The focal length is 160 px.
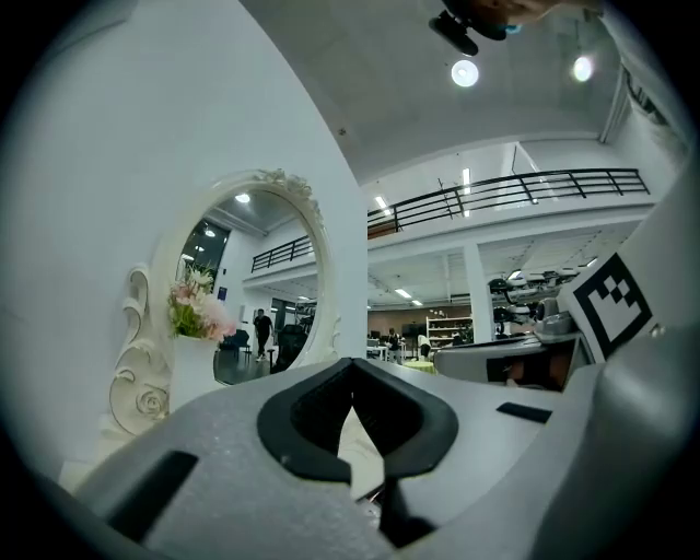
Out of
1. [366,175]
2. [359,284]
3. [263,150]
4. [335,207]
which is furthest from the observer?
[366,175]

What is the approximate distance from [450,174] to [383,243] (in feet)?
10.07

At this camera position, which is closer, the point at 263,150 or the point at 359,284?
the point at 263,150

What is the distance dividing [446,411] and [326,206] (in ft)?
2.38

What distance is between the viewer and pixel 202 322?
19.4 centimetres

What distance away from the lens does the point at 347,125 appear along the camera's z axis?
9.747ft

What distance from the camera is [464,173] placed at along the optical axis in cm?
343.7

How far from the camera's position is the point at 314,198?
55.4 centimetres

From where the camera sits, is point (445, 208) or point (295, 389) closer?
point (295, 389)

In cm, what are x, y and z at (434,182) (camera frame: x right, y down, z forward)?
(227.9, -259.3, 379.8)

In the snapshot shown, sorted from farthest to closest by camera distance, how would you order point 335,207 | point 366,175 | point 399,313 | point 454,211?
1. point 399,313
2. point 366,175
3. point 454,211
4. point 335,207

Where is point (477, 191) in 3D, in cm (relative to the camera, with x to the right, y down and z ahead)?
(242.5, -164.7, 247.6)

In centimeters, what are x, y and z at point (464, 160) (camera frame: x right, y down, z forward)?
(294.4, -304.9, 321.4)

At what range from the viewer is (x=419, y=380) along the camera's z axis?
0.07 m

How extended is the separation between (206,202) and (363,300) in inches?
30.88

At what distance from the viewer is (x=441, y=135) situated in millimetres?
2576

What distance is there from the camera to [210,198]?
284mm

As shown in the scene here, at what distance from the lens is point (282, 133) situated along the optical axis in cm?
47.5

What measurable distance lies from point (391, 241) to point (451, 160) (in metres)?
3.06

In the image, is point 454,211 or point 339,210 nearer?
point 339,210

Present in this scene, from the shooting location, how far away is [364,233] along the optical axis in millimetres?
1043

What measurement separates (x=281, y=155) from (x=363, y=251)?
0.65 meters

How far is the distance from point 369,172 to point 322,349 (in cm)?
423.6
